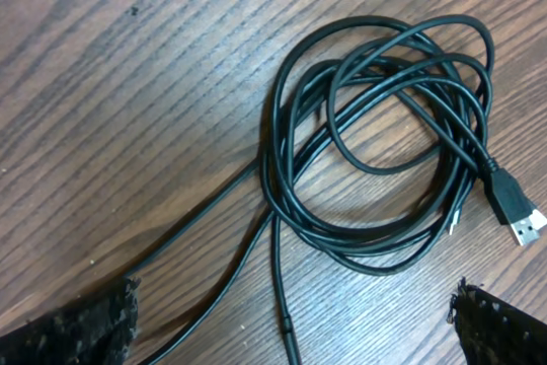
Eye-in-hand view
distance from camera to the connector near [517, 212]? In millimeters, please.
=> The depth is 171 millimeters.
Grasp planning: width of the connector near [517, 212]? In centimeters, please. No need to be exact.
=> roughly 2 centimeters
